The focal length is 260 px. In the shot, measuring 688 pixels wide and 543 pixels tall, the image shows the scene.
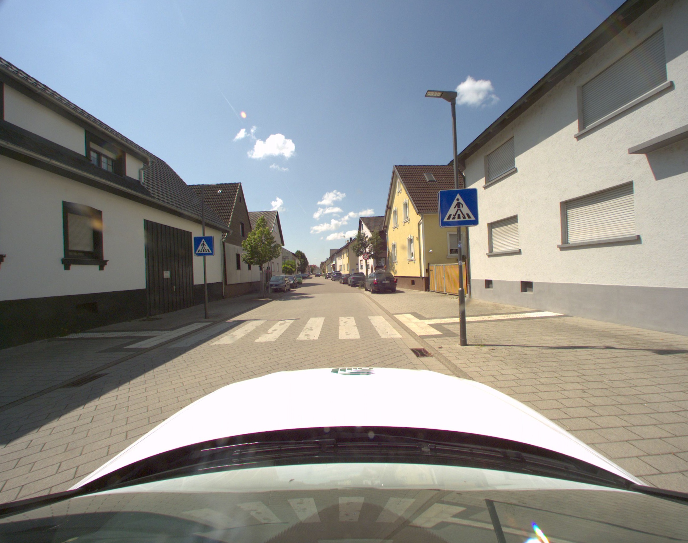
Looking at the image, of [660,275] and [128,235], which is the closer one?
[660,275]

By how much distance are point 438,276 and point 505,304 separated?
5.86 m

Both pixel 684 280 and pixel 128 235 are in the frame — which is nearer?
pixel 684 280

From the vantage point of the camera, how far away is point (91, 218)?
27.4ft

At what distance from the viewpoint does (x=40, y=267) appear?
22.3 feet

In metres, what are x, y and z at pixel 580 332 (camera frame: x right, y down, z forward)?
(5.04, 1.33, 5.60)

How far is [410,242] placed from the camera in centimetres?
1956

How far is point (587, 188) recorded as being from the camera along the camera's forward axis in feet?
22.1

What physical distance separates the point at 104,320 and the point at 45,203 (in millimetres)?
3805

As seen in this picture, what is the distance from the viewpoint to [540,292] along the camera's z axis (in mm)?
8365

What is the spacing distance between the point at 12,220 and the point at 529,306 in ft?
48.7

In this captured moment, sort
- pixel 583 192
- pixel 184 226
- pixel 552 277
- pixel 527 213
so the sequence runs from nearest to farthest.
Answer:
pixel 583 192
pixel 552 277
pixel 527 213
pixel 184 226

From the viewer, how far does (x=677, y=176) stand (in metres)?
5.00

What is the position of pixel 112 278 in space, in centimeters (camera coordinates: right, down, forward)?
(-822, 31, 895)

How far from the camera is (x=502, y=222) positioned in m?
10.3

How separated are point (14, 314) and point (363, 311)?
9.50 metres

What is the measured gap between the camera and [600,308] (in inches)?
257

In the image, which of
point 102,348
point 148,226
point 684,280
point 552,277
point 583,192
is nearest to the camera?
point 684,280

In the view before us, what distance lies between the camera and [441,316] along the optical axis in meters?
8.23

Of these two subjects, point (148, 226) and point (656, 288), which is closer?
point (656, 288)

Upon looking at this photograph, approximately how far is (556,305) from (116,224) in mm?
14861

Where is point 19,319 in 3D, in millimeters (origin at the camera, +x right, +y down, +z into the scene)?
(-8038, 1201, 6288)

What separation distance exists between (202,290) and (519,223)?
15763mm
